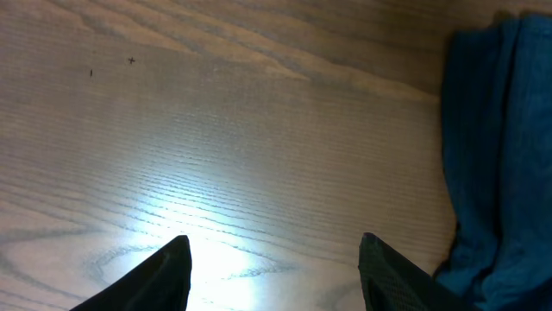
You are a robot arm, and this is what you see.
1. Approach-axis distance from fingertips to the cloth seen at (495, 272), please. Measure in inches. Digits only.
4.6
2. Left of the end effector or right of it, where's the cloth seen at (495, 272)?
right
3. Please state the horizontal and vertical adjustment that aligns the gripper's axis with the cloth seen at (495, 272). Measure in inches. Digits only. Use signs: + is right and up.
8.1, -5.3
